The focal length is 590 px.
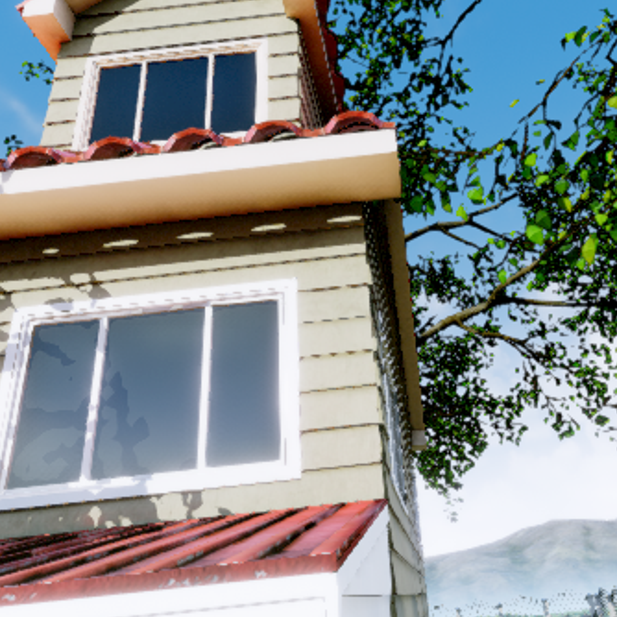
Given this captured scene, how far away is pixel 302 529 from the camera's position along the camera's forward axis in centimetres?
224

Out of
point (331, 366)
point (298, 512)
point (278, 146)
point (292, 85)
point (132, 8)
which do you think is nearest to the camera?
point (298, 512)

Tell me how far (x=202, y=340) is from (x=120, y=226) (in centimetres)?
117

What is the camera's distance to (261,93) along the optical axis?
5.11 meters

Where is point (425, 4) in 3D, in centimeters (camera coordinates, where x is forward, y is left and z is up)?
(1447, -294, 740)

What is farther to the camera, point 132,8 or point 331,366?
point 132,8

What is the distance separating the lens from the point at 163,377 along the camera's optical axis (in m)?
4.19

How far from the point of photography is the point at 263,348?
13.6ft

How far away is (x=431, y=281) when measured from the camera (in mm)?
37334

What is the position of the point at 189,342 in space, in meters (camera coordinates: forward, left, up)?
(4.27, 0.78, -0.24)

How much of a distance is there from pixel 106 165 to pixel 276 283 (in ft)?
4.56

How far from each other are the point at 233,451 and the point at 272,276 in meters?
1.25

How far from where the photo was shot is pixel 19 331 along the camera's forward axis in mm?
4510

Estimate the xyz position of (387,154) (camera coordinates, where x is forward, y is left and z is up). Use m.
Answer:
(3.99, -0.55, 1.03)

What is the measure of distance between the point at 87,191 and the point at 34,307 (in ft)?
3.02

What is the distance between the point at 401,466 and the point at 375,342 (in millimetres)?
2459

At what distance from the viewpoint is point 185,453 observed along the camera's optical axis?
154 inches

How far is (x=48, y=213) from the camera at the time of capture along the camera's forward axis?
462 centimetres

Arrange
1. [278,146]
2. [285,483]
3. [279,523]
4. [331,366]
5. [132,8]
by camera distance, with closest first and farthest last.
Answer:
[279,523] → [285,483] → [331,366] → [278,146] → [132,8]

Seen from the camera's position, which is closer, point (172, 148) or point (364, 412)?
point (364, 412)

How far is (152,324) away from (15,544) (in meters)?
1.61

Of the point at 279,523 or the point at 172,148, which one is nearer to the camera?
the point at 279,523

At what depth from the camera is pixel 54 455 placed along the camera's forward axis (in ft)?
13.5
